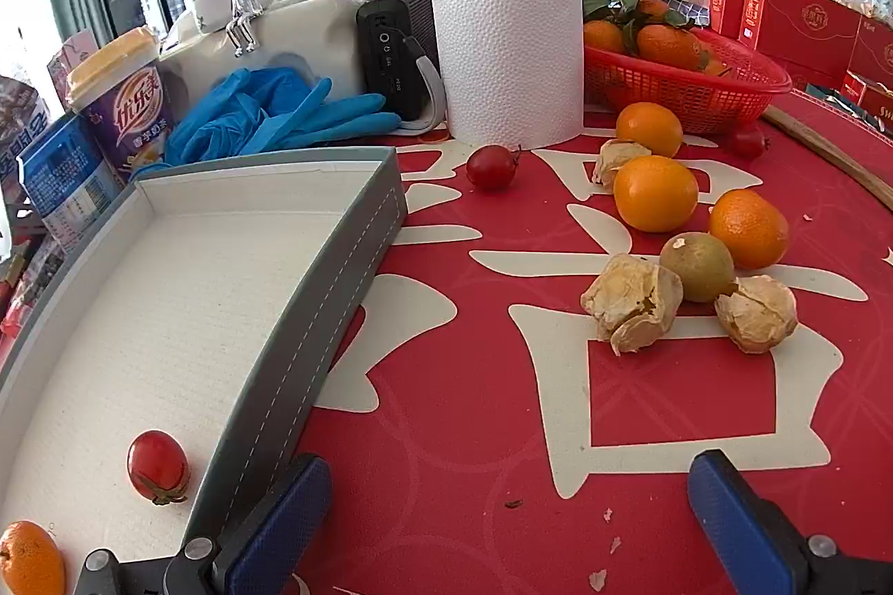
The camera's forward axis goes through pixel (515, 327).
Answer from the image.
Operator: Tell me the x, y and z of the paper roll as seen from the camera, in inches, with x right, y down, z forward.
Robot: (0.0, -5.8, 6.4)
